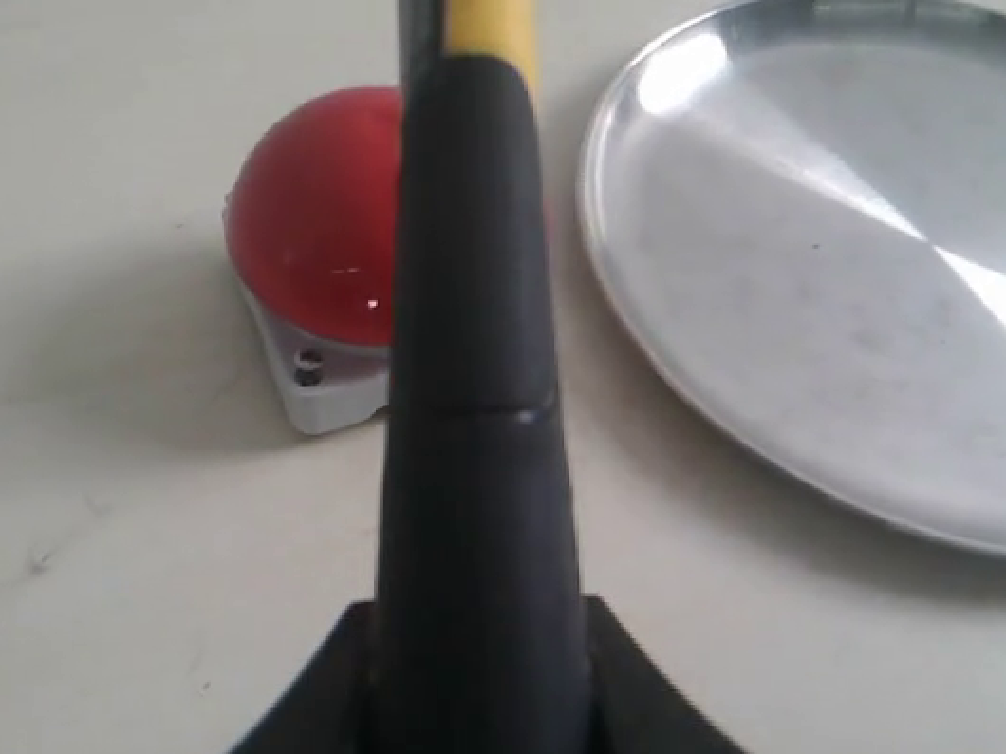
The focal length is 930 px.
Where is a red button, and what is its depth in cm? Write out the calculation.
Position in the image: (317, 236)
Edges: (298, 429), (315, 99)
Span in the image = √((315 − 298)² + (429 − 99)²) = 330 px
Real span ≈ 9.8 cm
Distance = focal length × real span ÷ span in the image = 930 × 9.8 ÷ 330 = 27.6 cm
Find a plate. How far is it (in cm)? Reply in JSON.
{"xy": [847, 285], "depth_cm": 33.2}
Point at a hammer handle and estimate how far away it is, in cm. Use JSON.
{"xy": [471, 437], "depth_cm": 9.0}
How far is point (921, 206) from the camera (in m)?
0.35
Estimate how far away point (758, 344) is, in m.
0.32
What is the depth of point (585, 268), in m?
0.34
